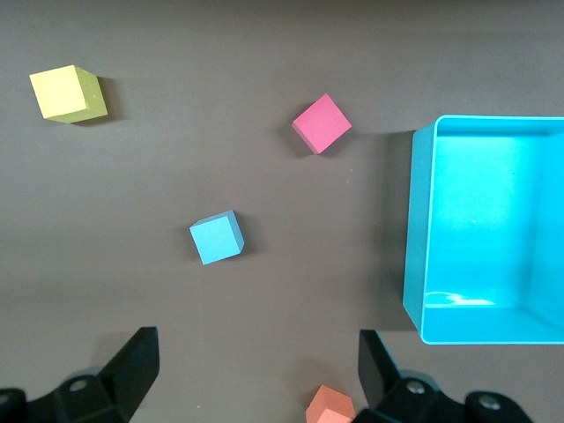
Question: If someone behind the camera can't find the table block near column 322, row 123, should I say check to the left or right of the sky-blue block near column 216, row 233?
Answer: right

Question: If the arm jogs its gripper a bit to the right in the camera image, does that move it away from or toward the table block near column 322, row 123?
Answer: toward

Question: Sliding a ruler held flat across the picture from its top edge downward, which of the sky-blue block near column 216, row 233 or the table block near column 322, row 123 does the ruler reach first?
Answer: the table block

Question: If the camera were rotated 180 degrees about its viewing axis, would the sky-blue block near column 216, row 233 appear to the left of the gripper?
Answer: no

